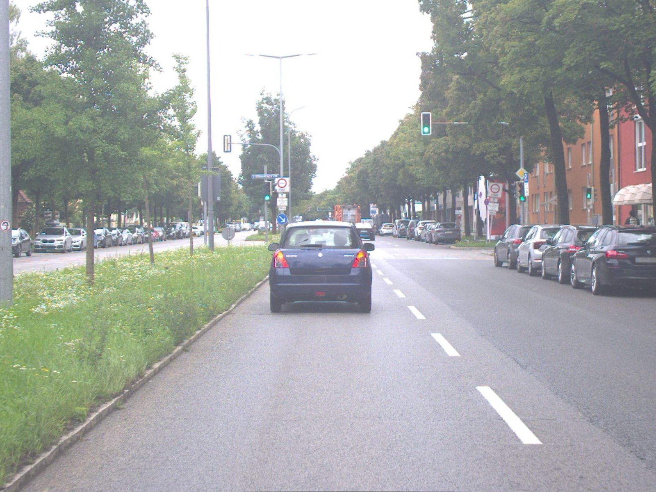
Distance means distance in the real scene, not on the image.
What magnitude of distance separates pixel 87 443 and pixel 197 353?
6631 mm

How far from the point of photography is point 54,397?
28.9 feet

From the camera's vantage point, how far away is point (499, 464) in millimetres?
8995

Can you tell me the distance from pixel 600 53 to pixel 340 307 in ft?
45.4

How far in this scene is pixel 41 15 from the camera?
2426 cm

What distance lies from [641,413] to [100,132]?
1321 centimetres

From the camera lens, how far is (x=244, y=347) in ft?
55.6

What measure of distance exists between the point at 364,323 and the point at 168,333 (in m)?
6.74

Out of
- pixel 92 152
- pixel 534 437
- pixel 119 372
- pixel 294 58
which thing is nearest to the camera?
pixel 534 437

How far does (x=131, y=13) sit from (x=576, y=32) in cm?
1376

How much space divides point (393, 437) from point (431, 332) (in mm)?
9279

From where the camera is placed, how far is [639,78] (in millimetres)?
40249

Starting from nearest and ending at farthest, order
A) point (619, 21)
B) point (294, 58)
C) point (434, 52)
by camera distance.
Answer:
1. point (619, 21)
2. point (434, 52)
3. point (294, 58)

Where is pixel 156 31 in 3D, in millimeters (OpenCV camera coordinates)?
(-2999, -3710, 24496)

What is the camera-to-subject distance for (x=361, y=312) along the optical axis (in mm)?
23606

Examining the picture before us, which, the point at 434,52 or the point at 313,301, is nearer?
the point at 313,301

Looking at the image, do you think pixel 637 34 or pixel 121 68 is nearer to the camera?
pixel 121 68

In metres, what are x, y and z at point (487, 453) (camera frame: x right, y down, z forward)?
(1.06, 1.37, 9.33)

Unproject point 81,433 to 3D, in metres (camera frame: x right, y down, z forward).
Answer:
(-1.67, 1.26, 9.52)

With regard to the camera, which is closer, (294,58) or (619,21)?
(619,21)

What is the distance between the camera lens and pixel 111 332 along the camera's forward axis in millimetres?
13125

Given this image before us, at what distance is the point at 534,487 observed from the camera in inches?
321

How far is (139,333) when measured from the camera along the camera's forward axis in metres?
13.6
